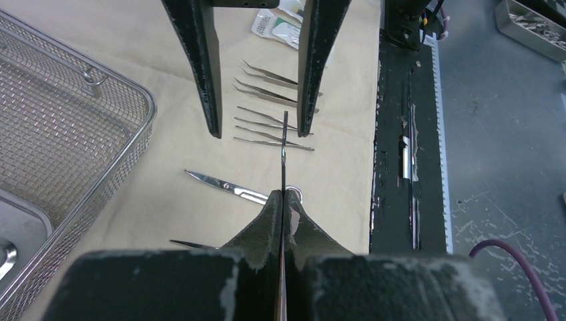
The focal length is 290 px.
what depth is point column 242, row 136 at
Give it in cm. Approximately 34.8 cm
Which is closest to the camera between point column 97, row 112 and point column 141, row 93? Point column 141, row 93
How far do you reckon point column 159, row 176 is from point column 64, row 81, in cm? Approximately 14.1 cm
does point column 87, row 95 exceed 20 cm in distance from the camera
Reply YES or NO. YES
